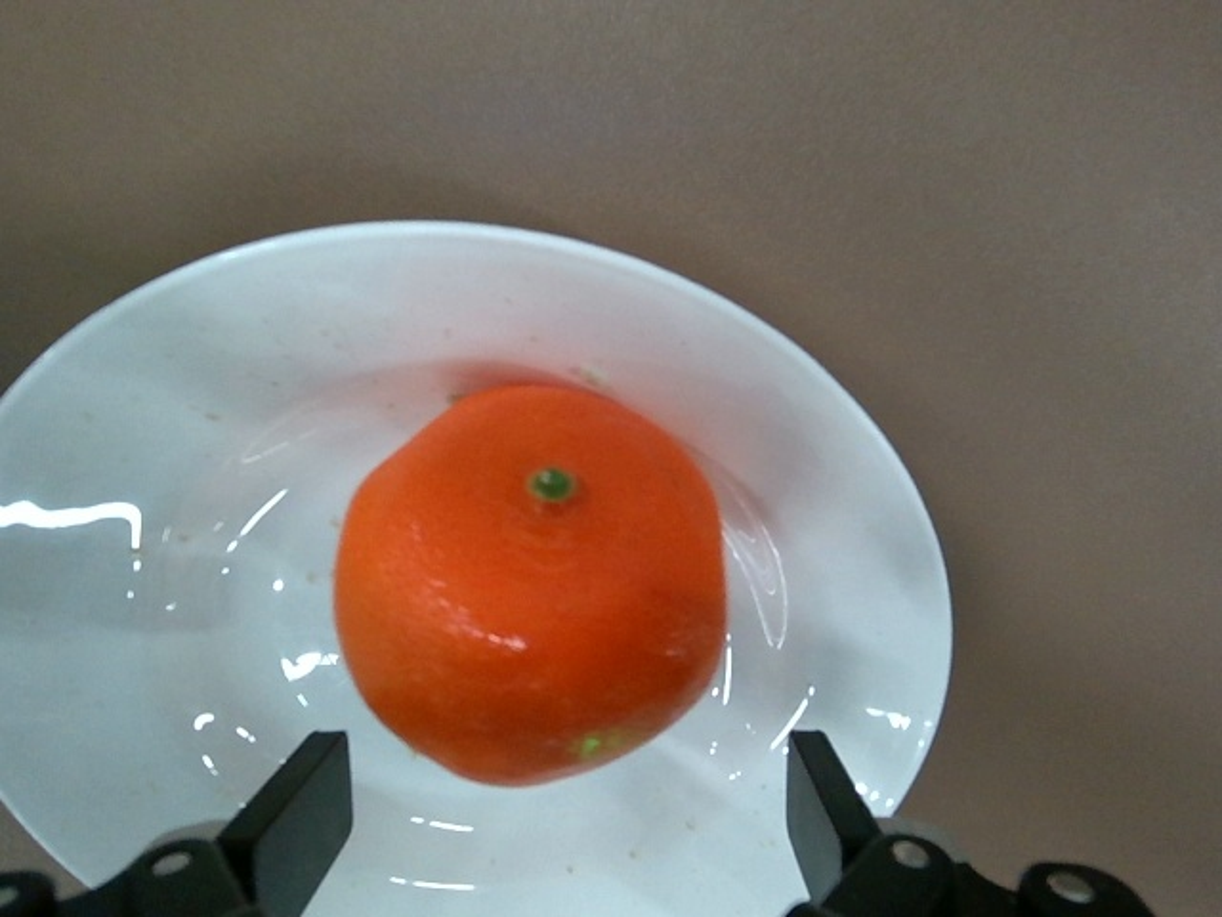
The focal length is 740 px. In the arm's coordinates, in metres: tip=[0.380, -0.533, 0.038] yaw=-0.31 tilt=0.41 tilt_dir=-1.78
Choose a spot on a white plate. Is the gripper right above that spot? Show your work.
White plate: at (841, 554)
Spot straight below the gripper: (570, 624)
Error right in the picture ≈ 0.062 m
Error up in the picture ≈ 0.037 m
Picture right, in the arm's axes = (cos(yaw), sin(yaw)) = (cos(-0.31), sin(-0.31)) = (0.952, -0.305)
Picture up, in the arm's axes = (-sin(yaw), cos(yaw)) = (0.305, 0.952)
Move = error right × picture right + error up × picture up = 0.062 × (0.952, -0.305) + 0.037 × (0.305, 0.952) = (0.070, 0.016) m
New position = tip + move = (0.380, -0.533) + (0.070, 0.016) = (0.450, -0.517) m
Distance to move = √(0.070² + 0.016²) = 0.072 m
Lined up (within 0.02 m)? 0.072 ≥ 0.02, so no
